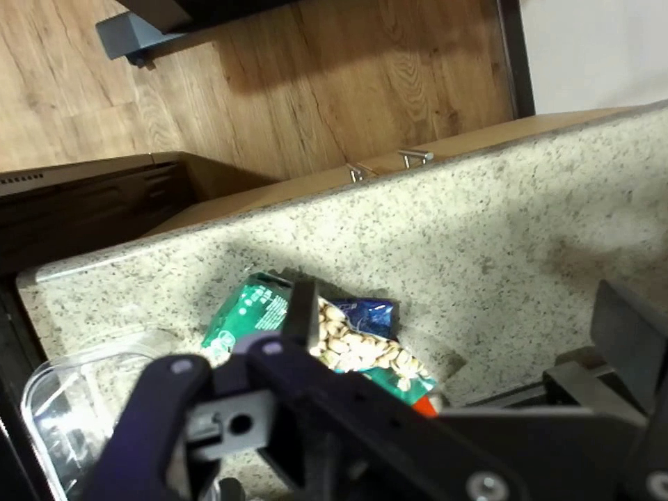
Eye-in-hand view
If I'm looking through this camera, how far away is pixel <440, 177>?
The estimated depth of pixel <440, 177> from the camera is 499mm.
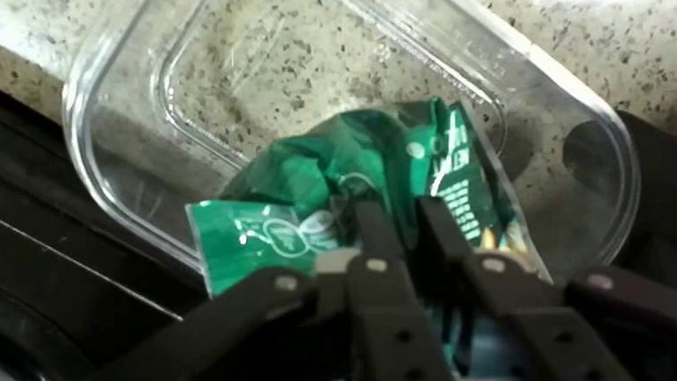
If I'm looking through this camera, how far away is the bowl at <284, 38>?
The estimated depth of the bowl at <284, 38> from the camera is 282mm.
